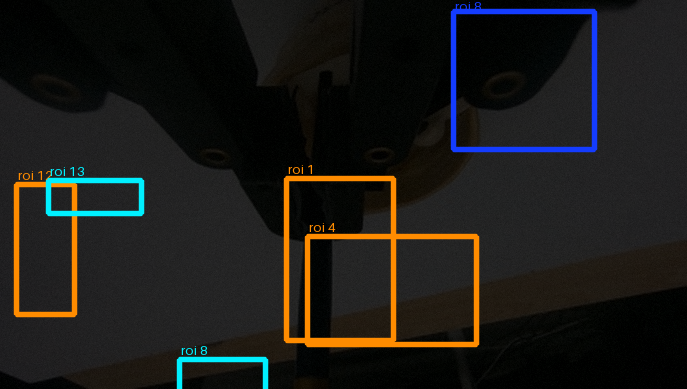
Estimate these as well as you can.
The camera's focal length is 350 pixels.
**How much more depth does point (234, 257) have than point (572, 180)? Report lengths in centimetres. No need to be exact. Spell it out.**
six centimetres

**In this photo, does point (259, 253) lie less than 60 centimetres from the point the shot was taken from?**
yep

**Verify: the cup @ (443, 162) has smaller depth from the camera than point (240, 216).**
yep

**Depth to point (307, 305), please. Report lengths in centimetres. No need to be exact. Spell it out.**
eight centimetres

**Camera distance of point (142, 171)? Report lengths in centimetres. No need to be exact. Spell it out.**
twenty-three centimetres

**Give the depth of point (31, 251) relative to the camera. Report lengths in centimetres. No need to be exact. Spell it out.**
twenty-eight centimetres

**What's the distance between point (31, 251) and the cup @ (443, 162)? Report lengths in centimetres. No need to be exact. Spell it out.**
thirty-three centimetres

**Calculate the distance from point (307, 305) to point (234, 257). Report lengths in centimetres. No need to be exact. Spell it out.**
twenty-two centimetres

